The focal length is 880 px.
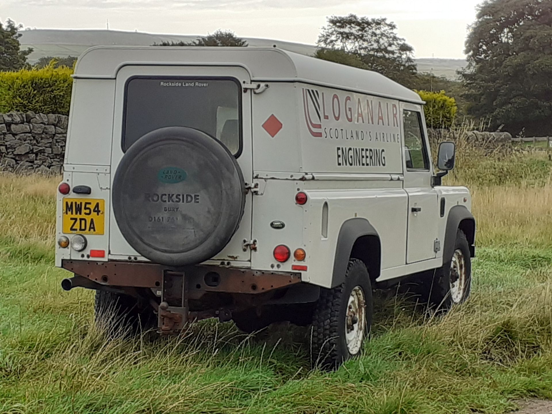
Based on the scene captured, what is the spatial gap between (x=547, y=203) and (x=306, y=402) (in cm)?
1166

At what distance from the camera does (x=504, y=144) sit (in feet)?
84.9

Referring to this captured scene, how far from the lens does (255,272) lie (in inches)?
229

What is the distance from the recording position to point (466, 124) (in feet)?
72.5

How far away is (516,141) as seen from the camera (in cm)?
4041

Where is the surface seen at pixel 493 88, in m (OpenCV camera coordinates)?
(14.07, -7.69, 57.03)

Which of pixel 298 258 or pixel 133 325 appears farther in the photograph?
pixel 133 325

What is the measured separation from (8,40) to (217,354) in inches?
1936

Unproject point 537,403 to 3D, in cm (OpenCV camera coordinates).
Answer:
(173, 130, 586)

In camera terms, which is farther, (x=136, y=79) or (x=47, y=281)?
(x=47, y=281)

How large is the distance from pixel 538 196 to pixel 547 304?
9455 mm

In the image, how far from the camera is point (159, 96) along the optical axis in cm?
612

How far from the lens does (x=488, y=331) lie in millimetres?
7188

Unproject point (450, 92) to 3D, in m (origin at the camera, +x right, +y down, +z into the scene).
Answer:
(13.67, -9.02, 69.25)

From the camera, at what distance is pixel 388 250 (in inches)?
278

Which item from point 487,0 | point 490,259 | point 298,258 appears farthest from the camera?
point 487,0

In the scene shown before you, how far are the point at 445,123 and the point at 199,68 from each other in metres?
21.1

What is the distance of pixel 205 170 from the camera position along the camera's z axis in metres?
5.71

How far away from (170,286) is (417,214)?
2.61 m

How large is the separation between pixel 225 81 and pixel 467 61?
190 ft

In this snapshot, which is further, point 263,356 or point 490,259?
point 490,259

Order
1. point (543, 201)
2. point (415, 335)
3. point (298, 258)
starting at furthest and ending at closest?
point (543, 201) → point (415, 335) → point (298, 258)

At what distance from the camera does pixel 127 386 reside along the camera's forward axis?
17.2 ft
